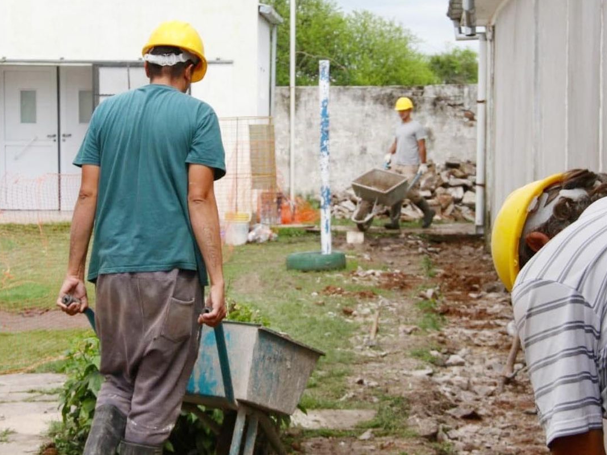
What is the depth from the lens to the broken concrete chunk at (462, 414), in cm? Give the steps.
Edges: (446, 413), (481, 414)
Physical size across the line of sight ~ 21.4 cm
Size in pixels = sqrt((481 - 446)**2 + (414 - 413)**2) = 35 px
Focal length ~ 1020 px
Distance = focal length * physical size / size in pixels = 1020 * 21.4 / 35 = 623.7 cm
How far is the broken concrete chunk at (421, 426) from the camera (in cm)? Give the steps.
Edges: (408, 425), (438, 425)
Physical size across the line of sight ~ 17.2 cm
Size in pixels = 438 - 408 = 30 px
Distance = focal length * physical size / size in pixels = 1020 * 17.2 / 30 = 584.8 cm
